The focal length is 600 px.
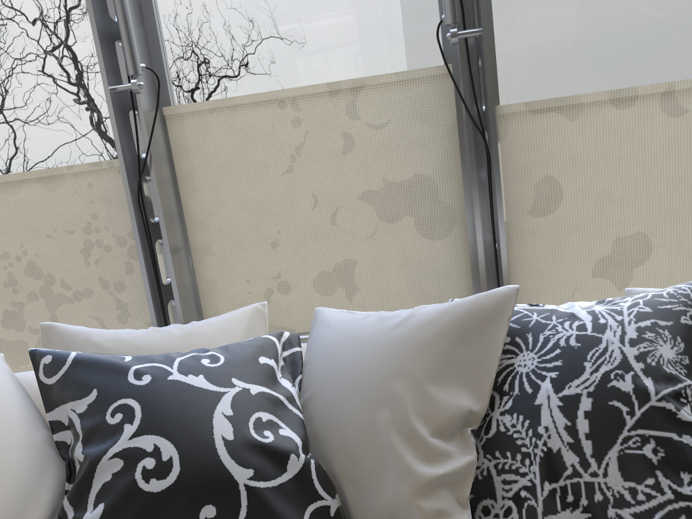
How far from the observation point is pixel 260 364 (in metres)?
1.27

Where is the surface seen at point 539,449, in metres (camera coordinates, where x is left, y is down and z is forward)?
(-0.35, 0.34, 1.08)

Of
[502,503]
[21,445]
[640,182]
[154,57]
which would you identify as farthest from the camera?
[154,57]

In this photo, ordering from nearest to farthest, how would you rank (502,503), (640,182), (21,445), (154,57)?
(21,445)
(502,503)
(640,182)
(154,57)

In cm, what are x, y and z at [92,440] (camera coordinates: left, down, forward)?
(45, 32, 106)

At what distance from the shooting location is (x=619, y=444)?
1028 millimetres

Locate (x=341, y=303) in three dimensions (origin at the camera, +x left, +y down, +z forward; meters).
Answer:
(0.02, 0.20, 2.81)

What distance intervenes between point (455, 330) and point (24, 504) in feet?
2.71

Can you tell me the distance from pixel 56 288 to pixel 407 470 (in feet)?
8.09

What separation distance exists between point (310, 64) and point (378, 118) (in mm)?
396

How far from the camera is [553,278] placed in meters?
2.67

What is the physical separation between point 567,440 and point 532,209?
66.5 inches

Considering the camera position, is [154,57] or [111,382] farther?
[154,57]

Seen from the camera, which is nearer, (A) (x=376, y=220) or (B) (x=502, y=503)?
(B) (x=502, y=503)

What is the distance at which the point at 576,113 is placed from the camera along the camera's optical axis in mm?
2504

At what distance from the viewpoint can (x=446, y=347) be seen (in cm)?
121

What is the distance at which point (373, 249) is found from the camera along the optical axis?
2737 millimetres

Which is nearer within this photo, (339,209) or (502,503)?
(502,503)

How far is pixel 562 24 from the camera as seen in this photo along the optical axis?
2.50 metres

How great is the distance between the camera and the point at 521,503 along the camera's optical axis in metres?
1.08

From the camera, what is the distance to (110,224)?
9.41ft

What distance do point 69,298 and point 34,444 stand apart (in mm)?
2098

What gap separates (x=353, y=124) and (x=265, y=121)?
39cm
